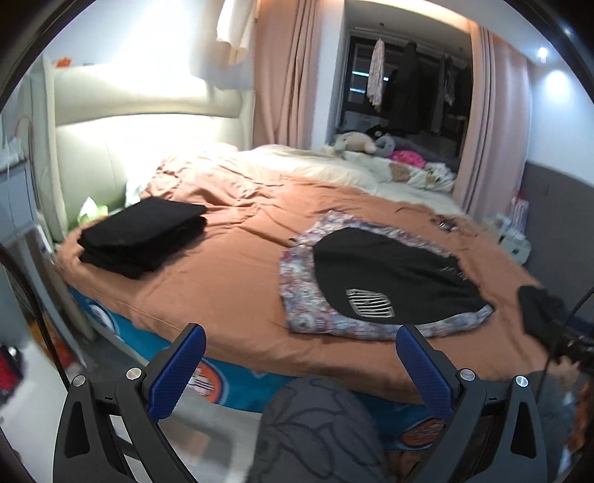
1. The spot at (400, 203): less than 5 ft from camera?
Yes.
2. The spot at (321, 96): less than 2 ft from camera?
No.
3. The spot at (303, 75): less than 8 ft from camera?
Yes.
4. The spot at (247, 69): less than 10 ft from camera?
Yes.
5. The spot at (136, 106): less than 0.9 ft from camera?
No.
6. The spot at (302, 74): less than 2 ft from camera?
No.
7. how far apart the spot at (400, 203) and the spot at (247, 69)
approx 5 ft
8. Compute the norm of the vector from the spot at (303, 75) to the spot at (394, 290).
Straight line: 6 ft.
